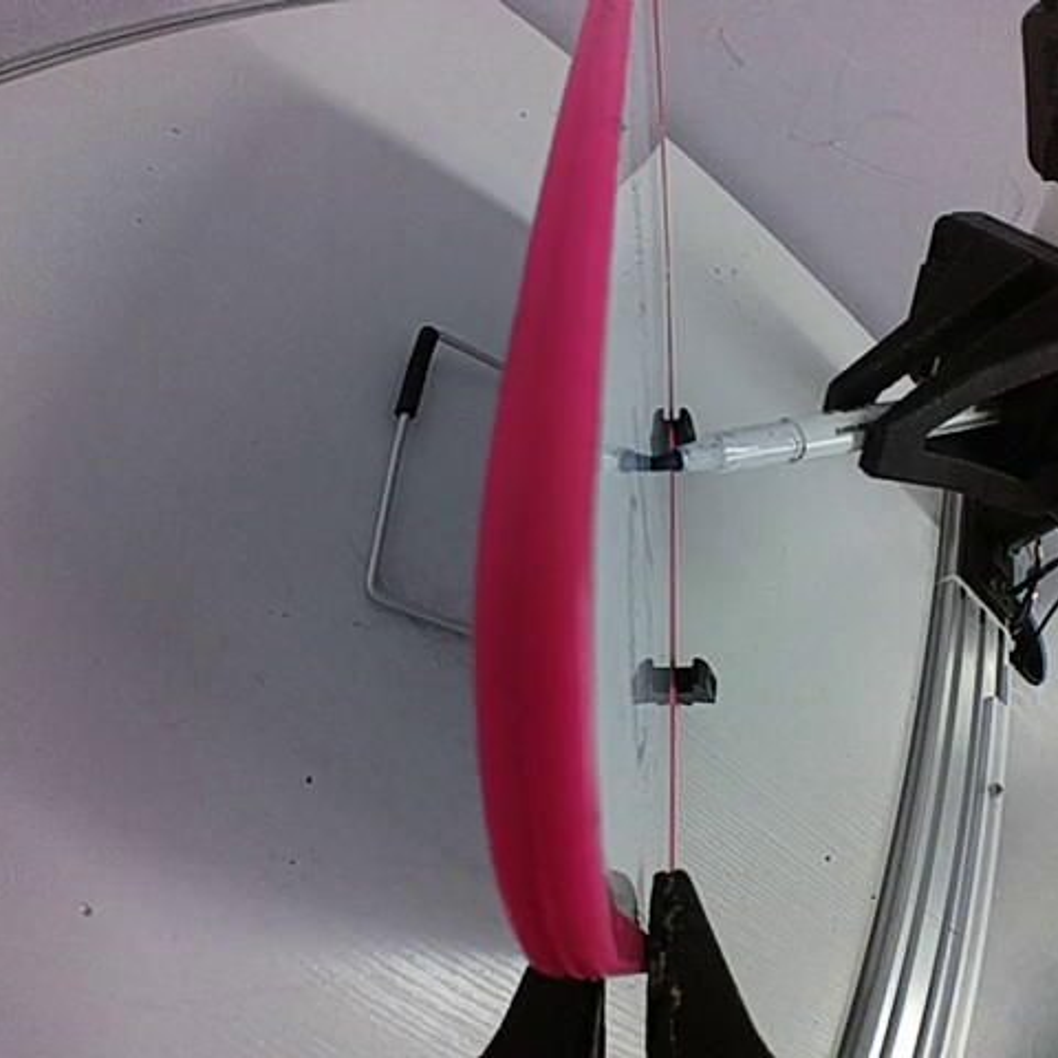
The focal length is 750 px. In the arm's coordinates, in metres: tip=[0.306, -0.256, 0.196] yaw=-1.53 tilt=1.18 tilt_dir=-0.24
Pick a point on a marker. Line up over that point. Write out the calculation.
Marker: pixel (781, 441)
Going straight down, the gripper lands at: (330, 937)
Offset right in the image ≈ 0.028 m
Offset up in the image ≈ 0.087 m
Image right, in the arm's axes = (cos(yaw), sin(yaw)) = (cos(-1.53), sin(-1.53)) = (0.041, -0.999)
Image up, in the arm's axes = (-sin(yaw), cos(yaw)) = (0.999, 0.041)
Move = offset right · image right + offset up · image up = 0.028 · (0.041, -0.999) + 0.087 · (0.999, 0.041) = (0.088, -0.024) m
Target = tip + move = (0.306, -0.256) + (0.088, -0.024) = (0.394, -0.280) m
Length of the move = √(0.088² + (-0.024)²) = 0.091 m
Lined up to begin with (within 0.02 m)? 0.091 ≥ 0.02, so no
